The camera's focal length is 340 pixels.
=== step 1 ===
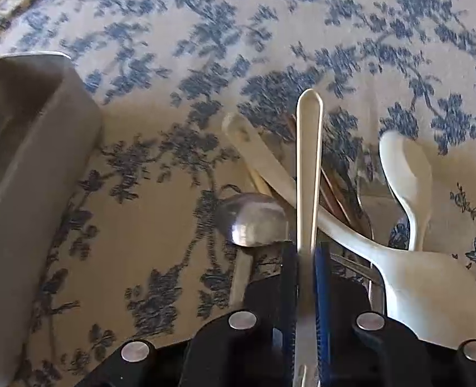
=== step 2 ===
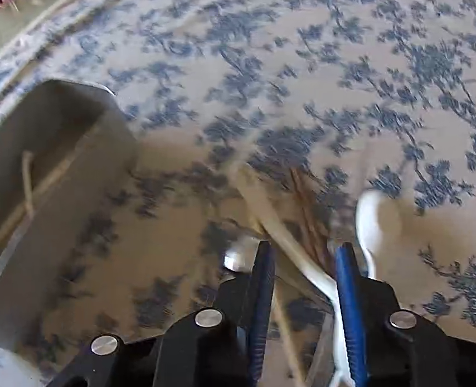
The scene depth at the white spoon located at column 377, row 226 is 187 mm.
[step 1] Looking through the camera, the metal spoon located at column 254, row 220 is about 172 mm away.
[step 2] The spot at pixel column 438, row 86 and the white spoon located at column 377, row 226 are 184 mm apart.
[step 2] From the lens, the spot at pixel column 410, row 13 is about 356 mm away.
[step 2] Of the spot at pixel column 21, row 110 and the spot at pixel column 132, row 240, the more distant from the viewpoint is the spot at pixel column 21, row 110.
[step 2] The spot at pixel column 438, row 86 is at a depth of 274 mm.
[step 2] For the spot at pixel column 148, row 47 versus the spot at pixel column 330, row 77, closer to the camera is the spot at pixel column 330, row 77.
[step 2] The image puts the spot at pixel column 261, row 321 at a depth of 89 mm.
